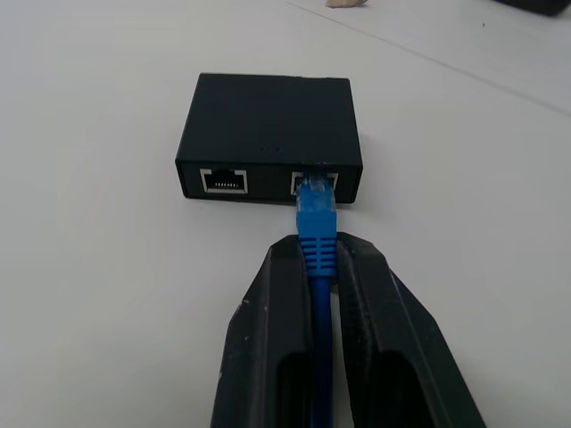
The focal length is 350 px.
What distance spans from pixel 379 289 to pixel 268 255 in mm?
25

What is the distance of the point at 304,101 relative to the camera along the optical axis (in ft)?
0.399

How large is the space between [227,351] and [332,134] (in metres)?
0.076

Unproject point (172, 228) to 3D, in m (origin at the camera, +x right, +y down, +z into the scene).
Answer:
(-0.034, 0.005, 0.112)

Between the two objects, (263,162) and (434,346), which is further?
(263,162)

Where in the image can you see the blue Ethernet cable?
(314, 234)

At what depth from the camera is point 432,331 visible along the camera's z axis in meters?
0.062

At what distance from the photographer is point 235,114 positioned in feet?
0.373

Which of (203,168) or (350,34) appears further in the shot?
(350,34)

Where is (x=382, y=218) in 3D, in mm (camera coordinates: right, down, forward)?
(35, 1, 122)

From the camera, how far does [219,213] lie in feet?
0.385

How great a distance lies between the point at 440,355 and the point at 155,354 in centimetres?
6.5

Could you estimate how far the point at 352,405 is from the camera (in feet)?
0.225

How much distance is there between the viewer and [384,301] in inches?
2.54

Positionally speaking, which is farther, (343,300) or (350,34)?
(350,34)

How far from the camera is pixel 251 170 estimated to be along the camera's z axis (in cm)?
10.6

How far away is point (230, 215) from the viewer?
117mm
